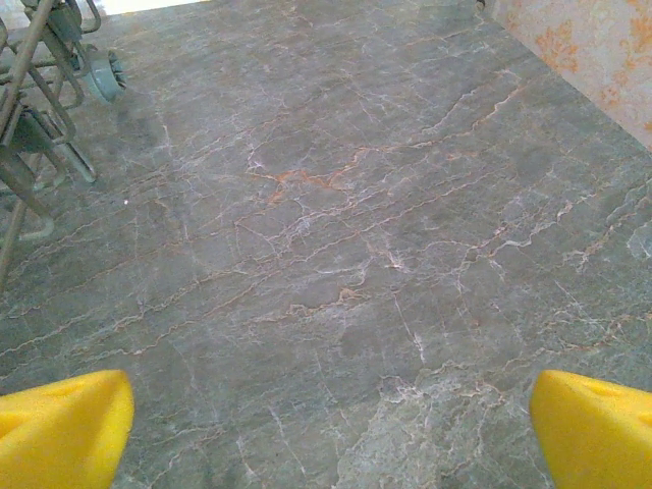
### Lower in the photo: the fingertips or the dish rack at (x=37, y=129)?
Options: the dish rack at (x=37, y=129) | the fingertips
the fingertips

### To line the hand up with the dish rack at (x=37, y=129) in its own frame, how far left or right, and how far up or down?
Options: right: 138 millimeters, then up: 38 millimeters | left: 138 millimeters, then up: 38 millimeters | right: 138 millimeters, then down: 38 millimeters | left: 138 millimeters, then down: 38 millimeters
left: 138 millimeters, then up: 38 millimeters

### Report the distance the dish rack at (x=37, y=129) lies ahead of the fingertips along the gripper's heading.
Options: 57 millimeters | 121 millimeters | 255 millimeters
121 millimeters

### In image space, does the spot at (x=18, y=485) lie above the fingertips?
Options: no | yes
no

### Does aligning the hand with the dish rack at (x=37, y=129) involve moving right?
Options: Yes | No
No

